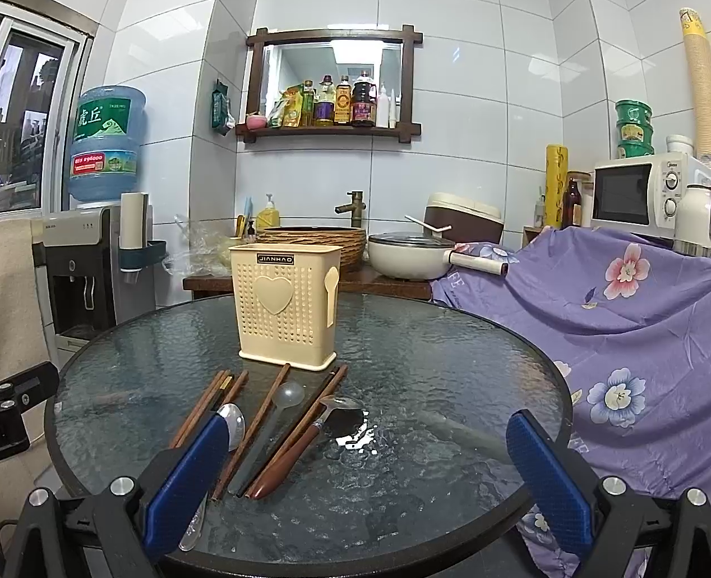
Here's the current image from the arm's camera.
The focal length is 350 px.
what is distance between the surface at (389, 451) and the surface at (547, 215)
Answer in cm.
128.3 cm
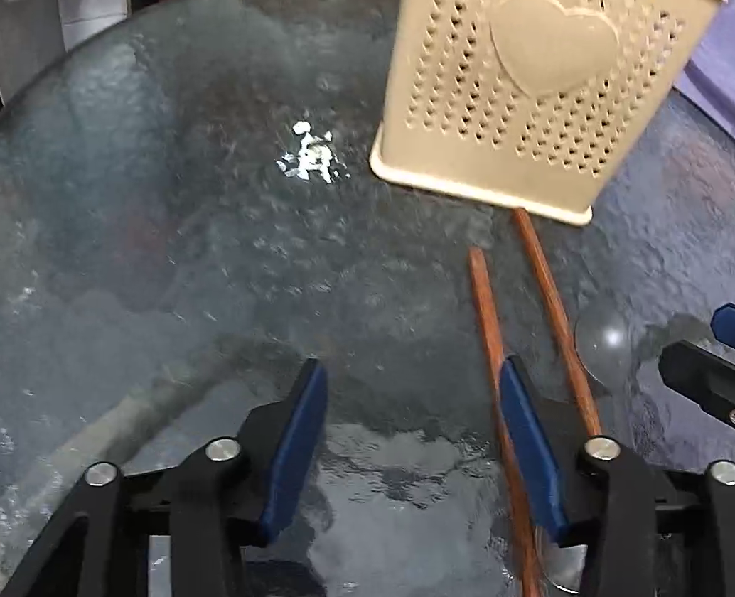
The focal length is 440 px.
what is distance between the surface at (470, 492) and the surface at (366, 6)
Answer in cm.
46.8 cm
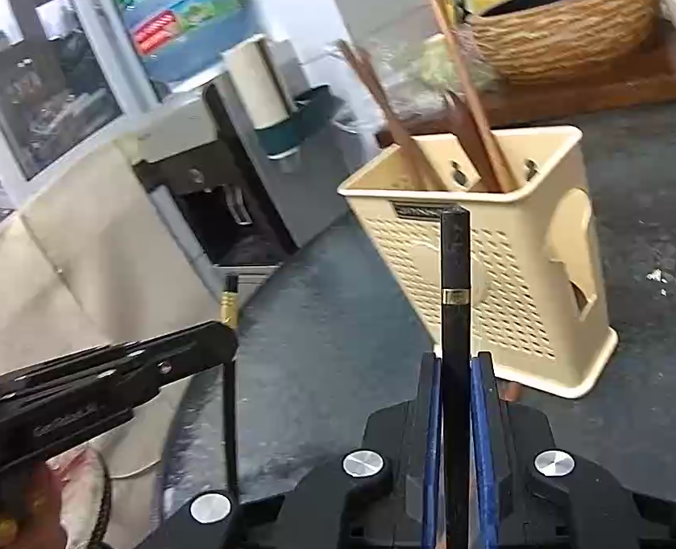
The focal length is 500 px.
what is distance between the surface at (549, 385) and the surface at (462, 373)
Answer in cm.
21.3 cm
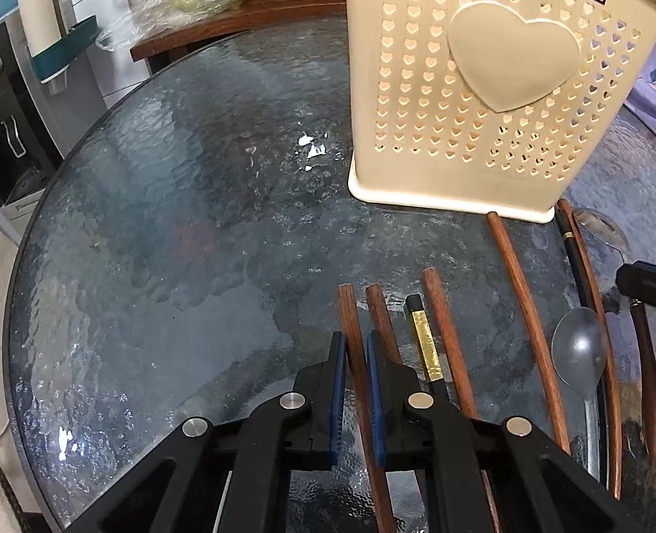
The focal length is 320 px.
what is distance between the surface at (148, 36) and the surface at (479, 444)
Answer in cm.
81.9 cm
